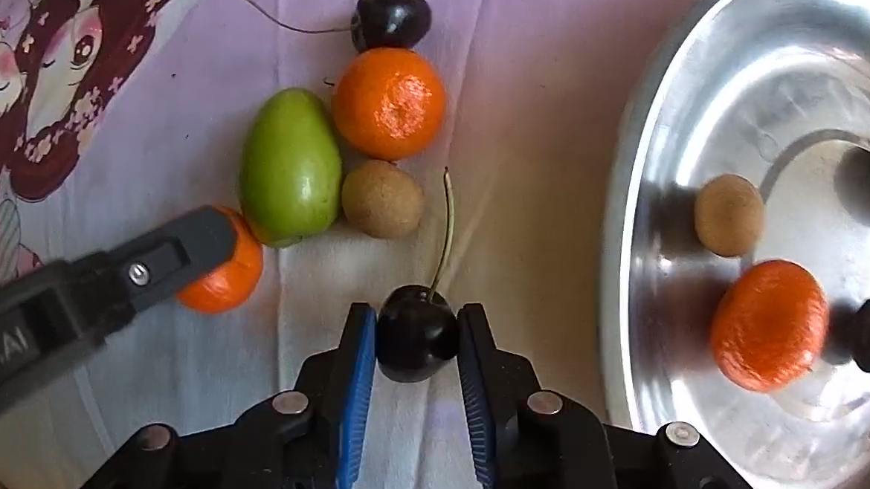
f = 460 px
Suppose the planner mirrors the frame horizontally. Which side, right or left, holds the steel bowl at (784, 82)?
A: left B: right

A

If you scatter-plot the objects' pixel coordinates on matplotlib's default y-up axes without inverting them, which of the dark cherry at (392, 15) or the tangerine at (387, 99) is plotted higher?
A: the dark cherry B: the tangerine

B

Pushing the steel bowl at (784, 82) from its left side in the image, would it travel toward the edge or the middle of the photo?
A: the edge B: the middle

A

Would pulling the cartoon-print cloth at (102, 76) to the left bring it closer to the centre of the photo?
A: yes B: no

B

